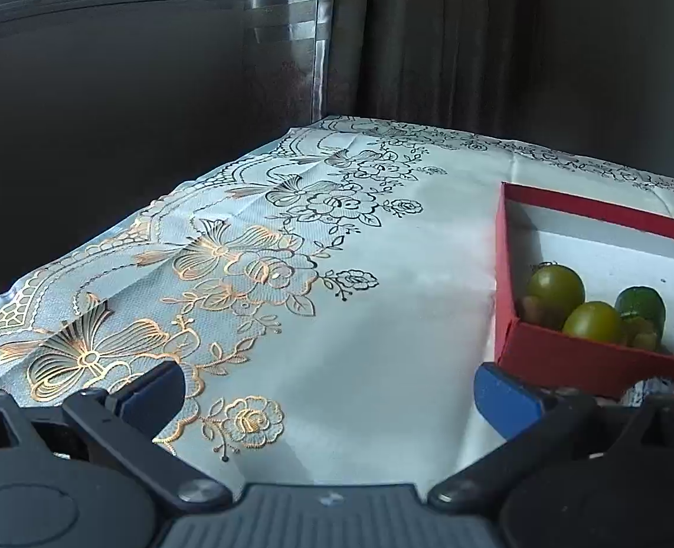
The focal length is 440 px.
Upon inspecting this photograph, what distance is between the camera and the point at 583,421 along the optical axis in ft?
0.26

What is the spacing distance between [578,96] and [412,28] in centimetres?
67.2

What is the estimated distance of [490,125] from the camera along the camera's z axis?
111.4cm

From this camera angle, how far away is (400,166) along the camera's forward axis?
456mm

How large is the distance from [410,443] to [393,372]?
4.1 cm

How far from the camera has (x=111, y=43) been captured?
1.859 ft

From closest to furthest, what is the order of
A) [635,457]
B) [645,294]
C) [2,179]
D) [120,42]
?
1. [635,457]
2. [645,294]
3. [2,179]
4. [120,42]

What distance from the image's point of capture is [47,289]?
0.23m

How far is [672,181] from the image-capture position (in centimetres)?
50.5

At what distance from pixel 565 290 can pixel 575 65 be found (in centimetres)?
118.1

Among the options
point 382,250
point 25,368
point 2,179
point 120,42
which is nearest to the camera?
point 25,368

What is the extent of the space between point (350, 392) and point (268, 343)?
0.05 m

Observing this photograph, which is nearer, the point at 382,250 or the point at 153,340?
the point at 153,340

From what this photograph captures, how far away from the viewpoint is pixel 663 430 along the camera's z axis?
7.5 cm

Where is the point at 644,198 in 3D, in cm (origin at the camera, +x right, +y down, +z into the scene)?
(36.6, -8.6, 42.4)

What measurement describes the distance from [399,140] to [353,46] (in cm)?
24.6

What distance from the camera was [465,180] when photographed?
1.401 feet

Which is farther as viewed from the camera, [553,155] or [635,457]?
[553,155]

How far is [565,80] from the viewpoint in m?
1.08

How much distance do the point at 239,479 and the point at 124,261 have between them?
0.18 metres

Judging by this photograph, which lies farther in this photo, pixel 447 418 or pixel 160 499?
pixel 447 418

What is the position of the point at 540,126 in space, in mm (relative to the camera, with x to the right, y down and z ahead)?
(621, -442, 1181)

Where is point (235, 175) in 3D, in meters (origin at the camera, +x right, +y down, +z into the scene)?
(-0.097, -0.094, 0.409)
